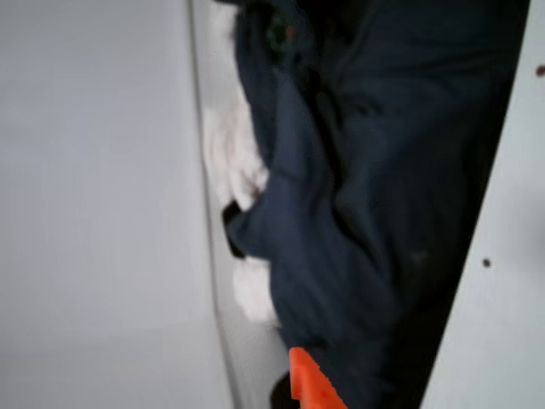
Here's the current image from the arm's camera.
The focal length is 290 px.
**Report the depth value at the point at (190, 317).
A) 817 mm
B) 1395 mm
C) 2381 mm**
B) 1395 mm

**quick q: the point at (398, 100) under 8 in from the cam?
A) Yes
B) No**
B) No

